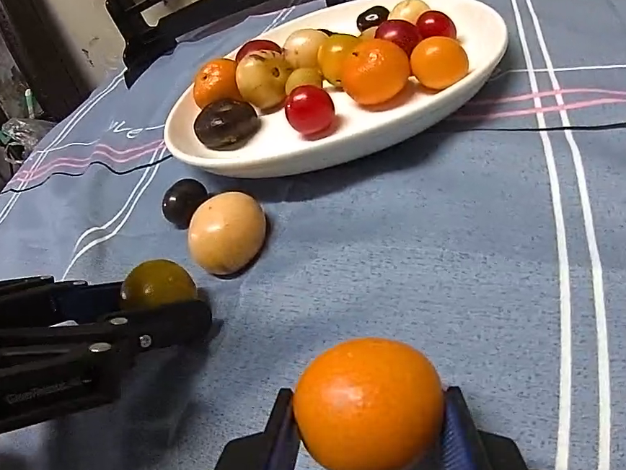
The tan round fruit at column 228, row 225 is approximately 4.4 centimeters in width.
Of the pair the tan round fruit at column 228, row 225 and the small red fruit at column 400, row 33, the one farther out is the small red fruit.
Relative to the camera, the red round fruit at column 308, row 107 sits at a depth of 24.8 centimeters.
